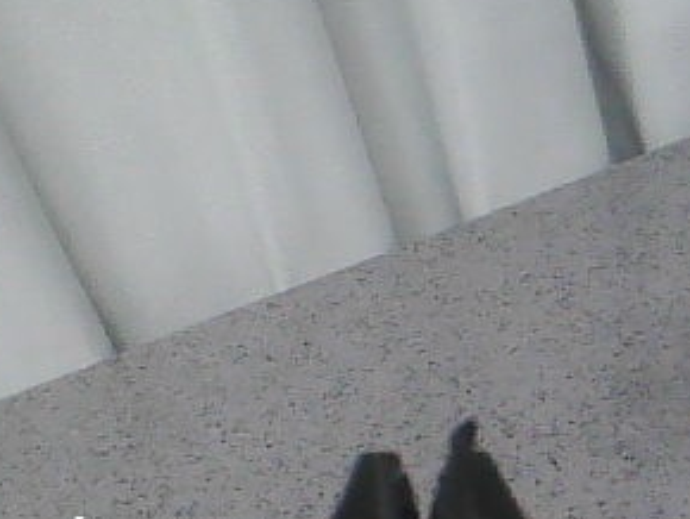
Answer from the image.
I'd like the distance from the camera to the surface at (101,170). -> 0.600 meters
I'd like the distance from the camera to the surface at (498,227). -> 0.634 meters
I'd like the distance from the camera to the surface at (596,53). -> 0.644 meters
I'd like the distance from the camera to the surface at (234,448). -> 0.539 meters
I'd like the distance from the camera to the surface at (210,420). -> 0.559 meters
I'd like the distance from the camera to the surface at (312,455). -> 0.524 meters
